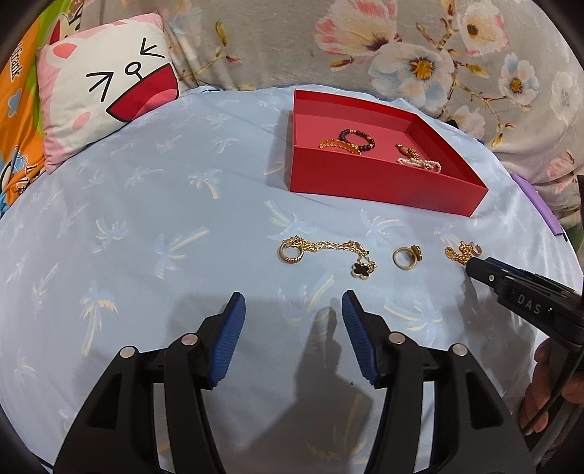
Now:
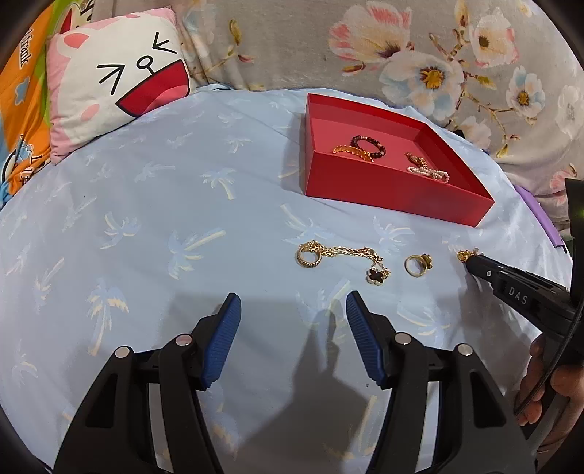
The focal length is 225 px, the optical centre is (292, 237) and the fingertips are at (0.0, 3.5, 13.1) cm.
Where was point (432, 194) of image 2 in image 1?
[424, 185]
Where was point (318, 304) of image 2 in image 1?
[299, 299]
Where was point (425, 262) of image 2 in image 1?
[415, 254]
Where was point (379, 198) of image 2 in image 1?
[367, 191]
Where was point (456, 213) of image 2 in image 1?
[449, 203]
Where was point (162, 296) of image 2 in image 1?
[149, 297]
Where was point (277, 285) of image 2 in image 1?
[258, 282]
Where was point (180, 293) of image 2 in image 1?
[165, 293]
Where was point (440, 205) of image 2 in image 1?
[432, 195]
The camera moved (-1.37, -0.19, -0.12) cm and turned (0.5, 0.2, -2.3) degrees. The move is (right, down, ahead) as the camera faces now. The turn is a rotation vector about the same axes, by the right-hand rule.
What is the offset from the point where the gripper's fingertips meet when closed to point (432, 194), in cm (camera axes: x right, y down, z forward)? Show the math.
Same point in image 1: (424, 185)
Lens distortion: too large to triangulate
Depth ~ 19.9 cm
Right of the camera ~ 14.6 cm
Down from the camera ~ -4.4 cm
From the fingertips = (right, down, depth) - fingertips = (14.6, -4.4, 19.9) - (0.0, 3.5, 13.1) = (14.6, -7.9, 6.8) cm
Is that point where the fingertips would close? no
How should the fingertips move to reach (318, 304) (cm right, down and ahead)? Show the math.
Same point in image 1: (299, 299)
Lens distortion: small
Without the rotation = (299, 299) rotated by (-0.5, -0.2, 2.3) degrees = (296, 301)
Disparity in x = 296 - 318 = -22 px
Pixels from centre = 296 - 292 = 4 px
Depth = (focal length * move right - pixels from centre * move ahead) / disparity = (225 * (-1.37) - 4 * (-0.12)) / (-22) = (-308.25 - (-0.48)) / (-22) = -307.77 / (-22) = 14.0 cm
Right of the camera ~ 1.7 cm
Down from the camera ~ 4.3 cm
From the fingertips = (right, down, depth) - fingertips = (1.7, 4.3, 14.0) - (0.0, 3.5, 13.1) = (1.7, 0.8, 0.9) cm
Is that point where the fingertips would close? maybe
